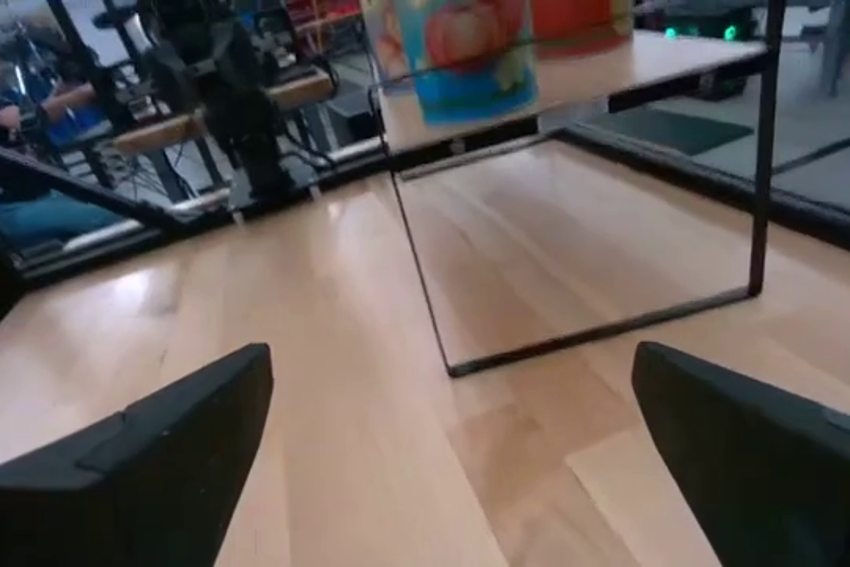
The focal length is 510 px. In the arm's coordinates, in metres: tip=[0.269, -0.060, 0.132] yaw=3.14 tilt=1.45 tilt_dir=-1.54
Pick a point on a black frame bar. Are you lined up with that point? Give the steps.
Black frame bar: at (507, 131)
Going straight down, the gripper lands: below the picture
Gap right in the picture ≈ 0.039 m
Gap up in the picture ≈ 0.175 m
Picture right, in the arm's axes = (cos(yaw), sin(yaw)) = (cos(3.14), sin(3.14)) = (-1.000, 0.002)
Picture up, in the arm's axes = (-sin(yaw), cos(yaw)) = (-0.002, -1.000)
Move = gap right * picture right + gap up * picture up = 0.039 * (-1.000, 0.002) + 0.175 * (-0.002, -1.000) = (-0.039, -0.175) m
Goal = tip + move = (0.269, -0.060) + (-0.039, -0.175) = (0.230, -0.235) m
Length of the move = sqrt((-0.039)^2 + (-0.175)^2) = 0.179 m
Lined up (within 0.02 m)? 0.179 >= 0.02, so no
